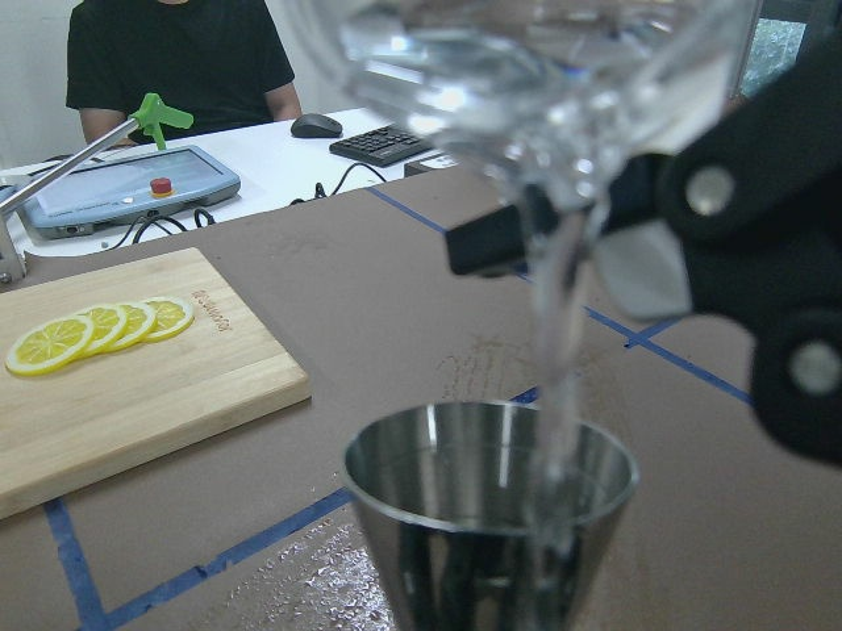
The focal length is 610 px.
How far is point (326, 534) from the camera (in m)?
0.319
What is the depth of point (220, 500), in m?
0.337
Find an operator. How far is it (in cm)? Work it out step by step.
Location: (186, 54)
Edges: (67, 72), (288, 62)
Span in pixels = sqrt((288 - 67)^2 + (72 - 62)^2) = 221 px
Actual span: about 50.1 cm
Distance = focal length * actual span / span in pixels = 610 * 50.1 / 221 = 138.3 cm
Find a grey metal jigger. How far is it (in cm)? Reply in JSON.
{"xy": [487, 505], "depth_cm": 20.8}
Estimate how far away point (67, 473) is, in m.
0.335
